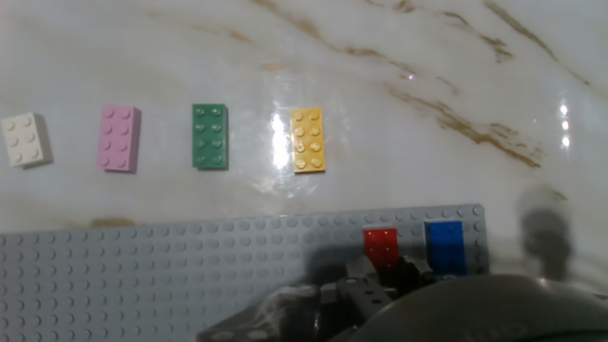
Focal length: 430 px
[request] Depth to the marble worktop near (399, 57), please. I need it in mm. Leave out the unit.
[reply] 228
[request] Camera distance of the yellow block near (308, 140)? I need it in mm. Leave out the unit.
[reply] 217
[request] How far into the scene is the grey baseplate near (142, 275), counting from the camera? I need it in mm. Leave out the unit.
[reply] 213
